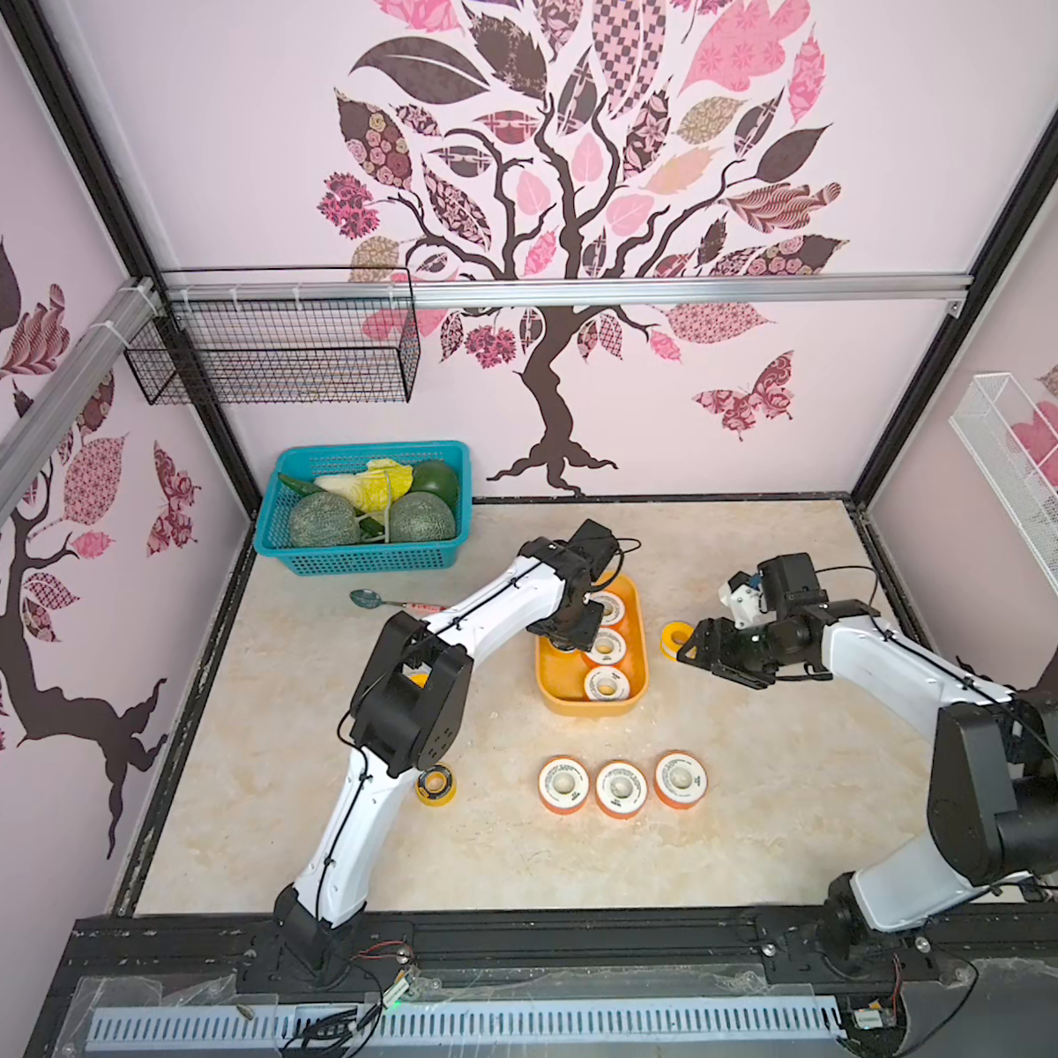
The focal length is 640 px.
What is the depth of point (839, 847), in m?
0.837
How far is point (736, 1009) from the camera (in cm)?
72.1
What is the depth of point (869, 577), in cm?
113.0
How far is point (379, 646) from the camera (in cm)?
59.9
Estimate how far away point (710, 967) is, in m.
0.748
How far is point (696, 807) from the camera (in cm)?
86.8
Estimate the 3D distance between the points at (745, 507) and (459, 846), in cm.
80.7
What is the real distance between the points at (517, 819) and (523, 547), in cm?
38.2
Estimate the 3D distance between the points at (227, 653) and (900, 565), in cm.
118.9
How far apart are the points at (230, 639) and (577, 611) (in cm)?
59.3
